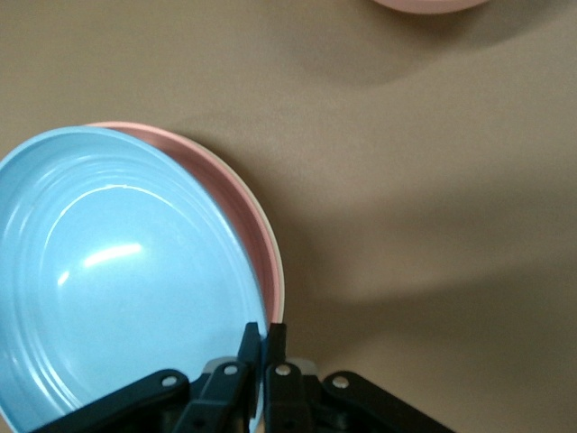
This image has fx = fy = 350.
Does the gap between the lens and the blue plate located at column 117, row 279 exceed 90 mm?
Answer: yes
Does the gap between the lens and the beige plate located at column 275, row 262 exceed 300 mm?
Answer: no
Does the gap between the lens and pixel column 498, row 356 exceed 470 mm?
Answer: no
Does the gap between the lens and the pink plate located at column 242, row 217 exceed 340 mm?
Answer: no
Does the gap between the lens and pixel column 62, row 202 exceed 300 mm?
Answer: no
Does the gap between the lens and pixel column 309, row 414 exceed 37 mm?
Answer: yes
